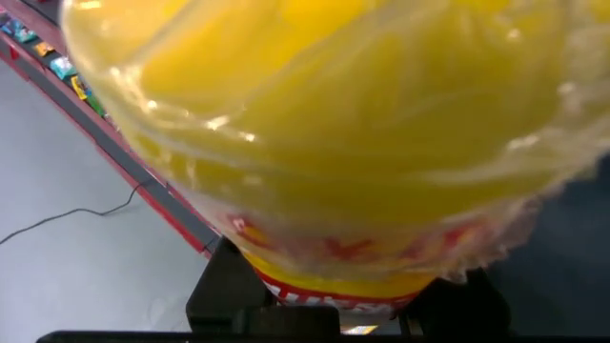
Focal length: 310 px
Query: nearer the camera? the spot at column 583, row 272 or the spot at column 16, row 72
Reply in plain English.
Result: The spot at column 583, row 272, by the look of it.
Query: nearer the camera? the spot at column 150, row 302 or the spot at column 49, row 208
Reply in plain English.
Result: The spot at column 150, row 302, by the look of it.
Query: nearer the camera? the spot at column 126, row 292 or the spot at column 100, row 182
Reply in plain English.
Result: The spot at column 126, row 292, by the look of it.
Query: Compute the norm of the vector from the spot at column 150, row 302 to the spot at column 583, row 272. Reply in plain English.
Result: approx 1257mm
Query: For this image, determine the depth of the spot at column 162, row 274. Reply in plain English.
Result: I'd say 1195mm.
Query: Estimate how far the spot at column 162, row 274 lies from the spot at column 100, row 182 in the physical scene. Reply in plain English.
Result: I'd say 586mm.
